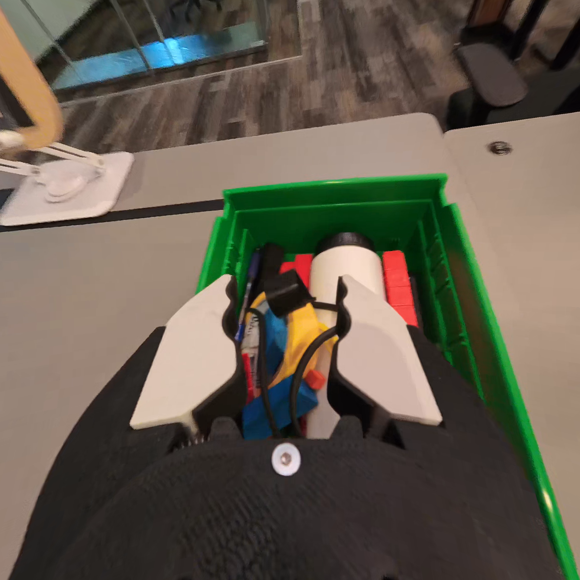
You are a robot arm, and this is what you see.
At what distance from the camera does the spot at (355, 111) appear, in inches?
Estimated at 63.9 in.
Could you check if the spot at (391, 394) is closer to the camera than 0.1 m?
Yes
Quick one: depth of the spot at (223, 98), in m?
Looks like 1.970 m.
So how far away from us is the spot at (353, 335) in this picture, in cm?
Somewhere near 8.7 cm.
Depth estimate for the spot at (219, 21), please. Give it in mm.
2774 mm, roughly.
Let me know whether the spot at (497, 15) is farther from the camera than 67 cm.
Yes
